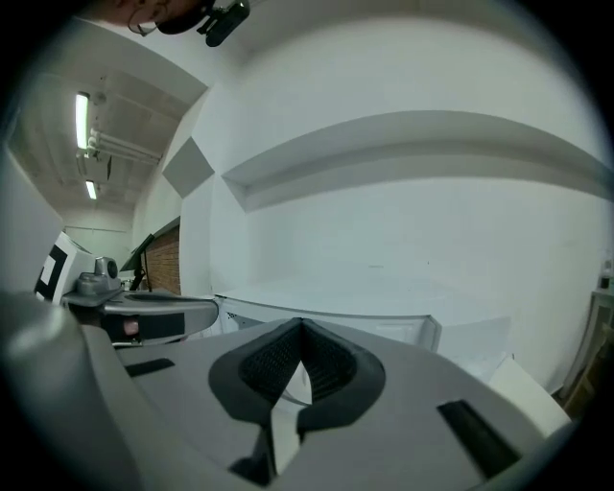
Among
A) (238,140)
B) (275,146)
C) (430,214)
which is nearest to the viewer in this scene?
(430,214)

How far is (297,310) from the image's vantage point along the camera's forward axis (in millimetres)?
183

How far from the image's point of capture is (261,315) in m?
0.21

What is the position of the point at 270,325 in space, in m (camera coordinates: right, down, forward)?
(-0.026, 0.056, 0.091)

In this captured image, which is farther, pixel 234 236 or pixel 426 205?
pixel 234 236

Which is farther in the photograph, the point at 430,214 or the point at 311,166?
the point at 311,166

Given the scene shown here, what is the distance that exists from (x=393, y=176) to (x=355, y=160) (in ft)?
0.51

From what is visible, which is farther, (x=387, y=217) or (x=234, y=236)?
(x=234, y=236)

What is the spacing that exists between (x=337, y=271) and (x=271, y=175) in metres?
0.52

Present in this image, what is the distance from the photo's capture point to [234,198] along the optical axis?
65.0cm

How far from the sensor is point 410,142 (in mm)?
401

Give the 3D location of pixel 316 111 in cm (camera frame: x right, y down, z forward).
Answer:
(3.0, -45.3, 38.8)

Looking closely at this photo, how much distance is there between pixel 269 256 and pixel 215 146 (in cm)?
59.7

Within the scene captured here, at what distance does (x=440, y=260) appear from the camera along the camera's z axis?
364 millimetres

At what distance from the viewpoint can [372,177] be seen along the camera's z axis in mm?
462

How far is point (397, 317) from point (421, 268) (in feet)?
1.20

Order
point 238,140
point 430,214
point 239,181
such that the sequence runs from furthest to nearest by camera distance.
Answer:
point 239,181
point 238,140
point 430,214

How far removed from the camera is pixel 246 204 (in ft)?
2.29

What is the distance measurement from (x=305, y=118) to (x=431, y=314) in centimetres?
60.0

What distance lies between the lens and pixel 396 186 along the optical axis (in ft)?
1.41

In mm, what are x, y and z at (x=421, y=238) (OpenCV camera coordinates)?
(366, -22, 394)

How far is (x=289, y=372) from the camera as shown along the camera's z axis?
86 mm

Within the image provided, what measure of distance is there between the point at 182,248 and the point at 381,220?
93.3 cm
